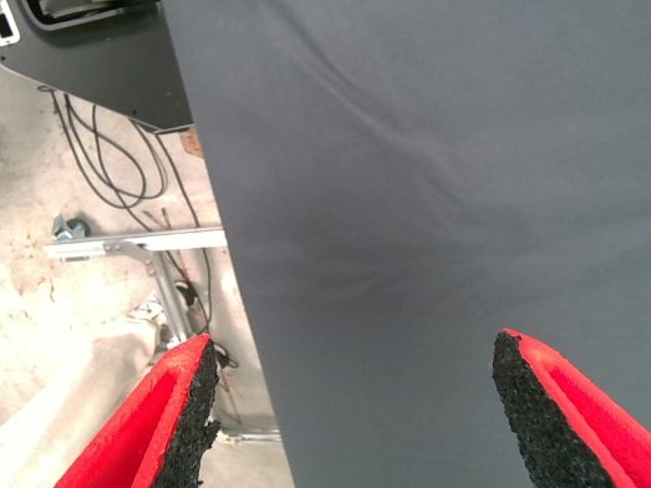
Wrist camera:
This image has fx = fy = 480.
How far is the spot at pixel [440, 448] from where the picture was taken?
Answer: 31.9 cm
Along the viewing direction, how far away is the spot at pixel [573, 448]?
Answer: 7.2 cm
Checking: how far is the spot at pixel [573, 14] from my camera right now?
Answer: 20.1 cm
